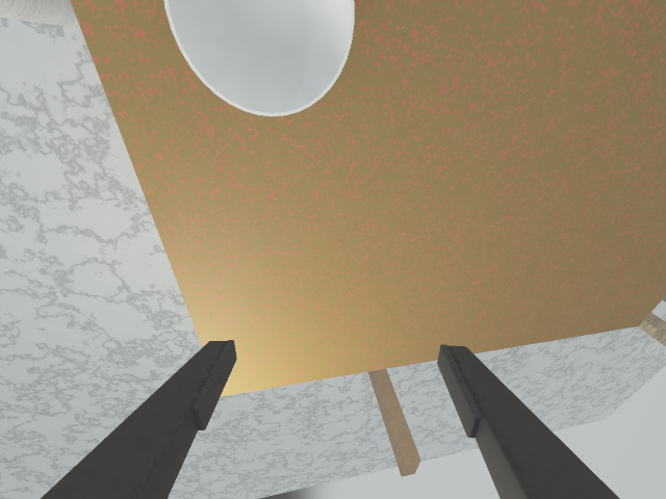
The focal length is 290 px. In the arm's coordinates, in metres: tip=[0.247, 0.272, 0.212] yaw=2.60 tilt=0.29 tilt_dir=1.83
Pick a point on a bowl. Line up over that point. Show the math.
Bowl: at (264, 49)
Going straight down, the gripper lands at: (287, 141)
Error right in the image ≈ -0.015 m
Error up in the image ≈ 0.093 m
Image right, in the arm's axes = (cos(yaw), sin(yaw)) = (cos(2.60), sin(2.60)) = (-0.857, 0.516)
Image up, in the arm's axes = (-sin(yaw), cos(yaw)) = (-0.516, -0.857)
Move = error right × image right + error up × image up = -0.015 × (-0.857, 0.516) + 0.093 × (-0.516, -0.857) = (-0.035, -0.087) m
Target = tip + move = (0.247, 0.272) + (-0.035, -0.087) = (0.212, 0.185) m
Length of the move = √((-0.035)² + (-0.087)²) = 0.094 m
Lined up to begin with (within 0.02 m)? 0.094 ≥ 0.02, so no
